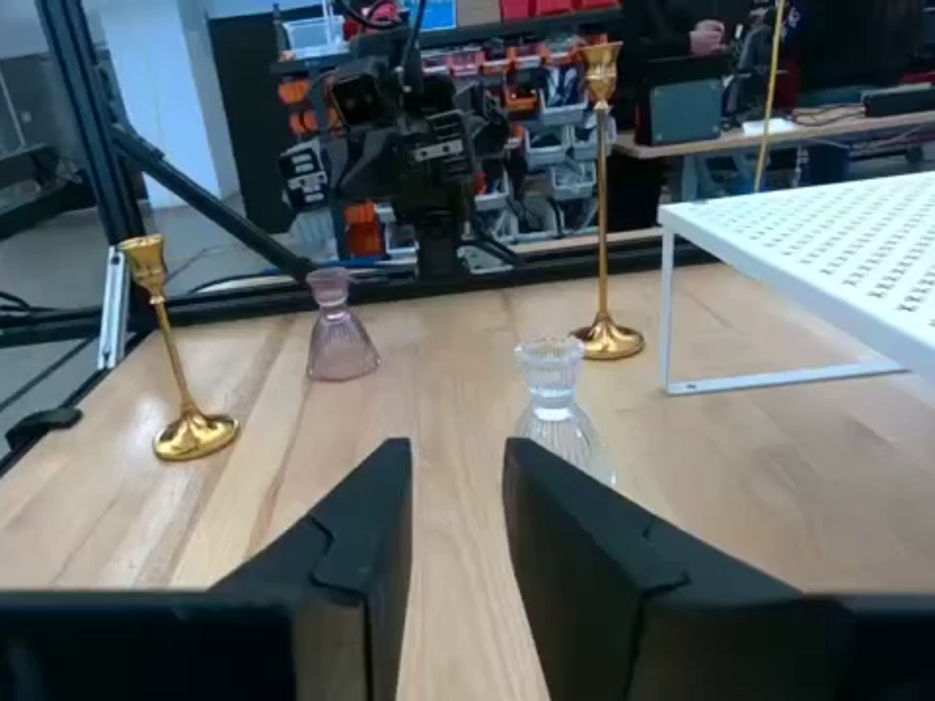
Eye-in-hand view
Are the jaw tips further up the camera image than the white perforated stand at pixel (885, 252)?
no
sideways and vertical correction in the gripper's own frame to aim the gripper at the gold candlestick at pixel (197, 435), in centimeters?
16.0 centimeters left, then 17.0 centimeters down
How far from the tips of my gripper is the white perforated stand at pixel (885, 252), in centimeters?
about 28.1 centimeters
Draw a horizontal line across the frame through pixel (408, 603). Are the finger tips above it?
yes
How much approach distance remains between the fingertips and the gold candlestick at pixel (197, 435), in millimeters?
about 332 millimeters
